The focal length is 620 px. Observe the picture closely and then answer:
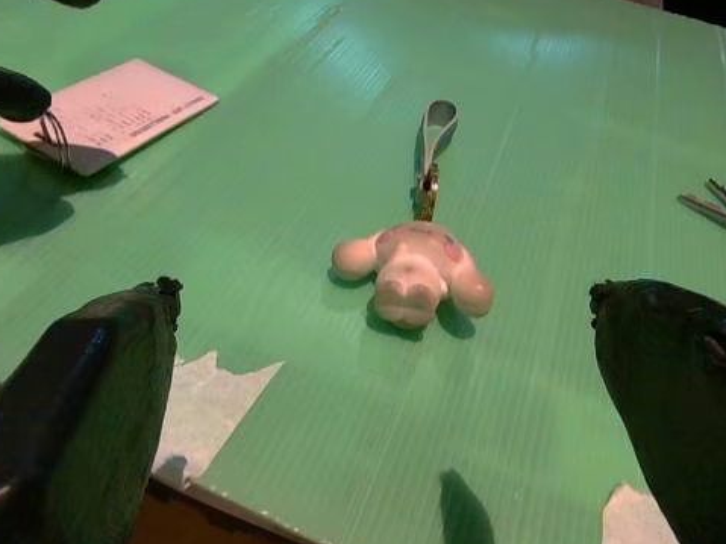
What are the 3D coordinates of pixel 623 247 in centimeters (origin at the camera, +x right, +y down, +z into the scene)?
(10.7, -1.0, 25.7)

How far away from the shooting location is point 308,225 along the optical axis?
0.773ft

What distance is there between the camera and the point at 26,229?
0.209 m

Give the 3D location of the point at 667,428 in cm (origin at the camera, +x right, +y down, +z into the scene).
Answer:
(4.1, 2.1, 8.6)

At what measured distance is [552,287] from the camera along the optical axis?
9.19 inches

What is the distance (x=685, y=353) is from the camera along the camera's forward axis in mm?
80

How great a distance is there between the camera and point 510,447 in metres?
0.185

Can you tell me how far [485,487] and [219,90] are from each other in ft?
0.694

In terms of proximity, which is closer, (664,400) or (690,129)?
(664,400)

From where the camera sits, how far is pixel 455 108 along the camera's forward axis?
0.954 feet

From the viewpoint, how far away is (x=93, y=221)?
21.7 centimetres

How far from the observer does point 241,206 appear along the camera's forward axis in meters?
0.236

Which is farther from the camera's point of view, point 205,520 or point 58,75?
point 58,75

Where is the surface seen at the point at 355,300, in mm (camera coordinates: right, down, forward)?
(-3, 10, 214)

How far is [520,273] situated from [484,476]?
85 millimetres

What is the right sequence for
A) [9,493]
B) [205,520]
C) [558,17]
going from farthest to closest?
[558,17], [205,520], [9,493]

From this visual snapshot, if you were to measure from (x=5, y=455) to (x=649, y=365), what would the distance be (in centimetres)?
8.1

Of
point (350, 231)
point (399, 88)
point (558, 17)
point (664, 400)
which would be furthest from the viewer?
point (558, 17)

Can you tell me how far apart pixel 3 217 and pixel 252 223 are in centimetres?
8.6

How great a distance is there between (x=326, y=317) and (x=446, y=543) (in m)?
0.077

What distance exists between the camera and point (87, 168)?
230 millimetres

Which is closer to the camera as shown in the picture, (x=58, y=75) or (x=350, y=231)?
(x=350, y=231)

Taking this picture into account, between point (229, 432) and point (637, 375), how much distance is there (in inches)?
4.57
